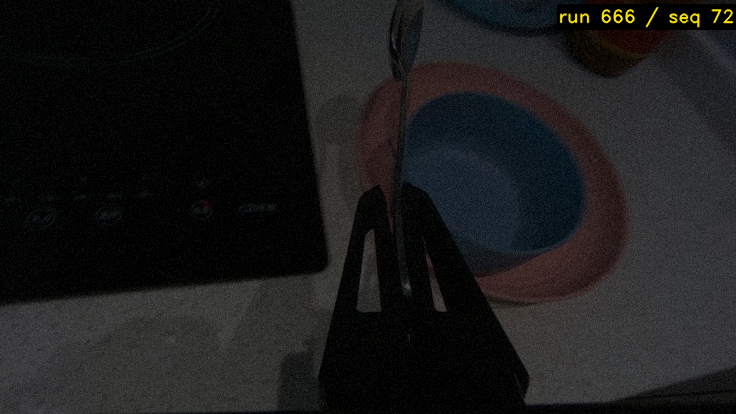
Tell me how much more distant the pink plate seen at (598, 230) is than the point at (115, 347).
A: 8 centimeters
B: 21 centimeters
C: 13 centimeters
A
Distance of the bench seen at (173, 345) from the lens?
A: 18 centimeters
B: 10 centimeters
A
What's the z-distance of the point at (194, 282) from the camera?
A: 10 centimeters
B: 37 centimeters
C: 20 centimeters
C
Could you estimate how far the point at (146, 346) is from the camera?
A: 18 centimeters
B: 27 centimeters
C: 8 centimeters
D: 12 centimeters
A
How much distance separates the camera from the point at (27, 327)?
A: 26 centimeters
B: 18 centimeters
B
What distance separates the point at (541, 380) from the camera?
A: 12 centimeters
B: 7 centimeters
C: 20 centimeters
C
